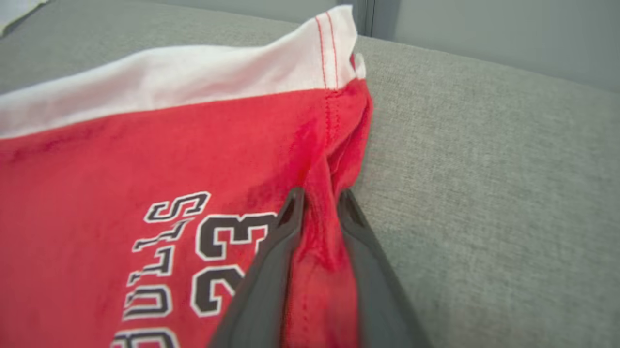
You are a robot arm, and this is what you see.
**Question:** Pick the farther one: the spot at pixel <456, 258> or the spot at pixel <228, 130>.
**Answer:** The spot at pixel <228, 130>.

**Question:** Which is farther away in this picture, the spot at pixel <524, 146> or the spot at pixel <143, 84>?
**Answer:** The spot at pixel <143, 84>.

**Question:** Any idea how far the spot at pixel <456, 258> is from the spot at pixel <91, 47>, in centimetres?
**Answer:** 27.0 centimeters.

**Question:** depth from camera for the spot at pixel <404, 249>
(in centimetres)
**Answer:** 9.4 centimeters.

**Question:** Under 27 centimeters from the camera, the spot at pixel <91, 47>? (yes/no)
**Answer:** Yes.

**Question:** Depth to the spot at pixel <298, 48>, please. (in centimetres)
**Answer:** 12.3 centimeters.

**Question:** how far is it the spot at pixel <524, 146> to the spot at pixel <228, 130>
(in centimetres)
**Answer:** 14.0 centimeters.

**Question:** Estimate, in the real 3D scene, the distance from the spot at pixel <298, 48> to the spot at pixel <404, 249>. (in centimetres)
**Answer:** 10.8 centimeters.

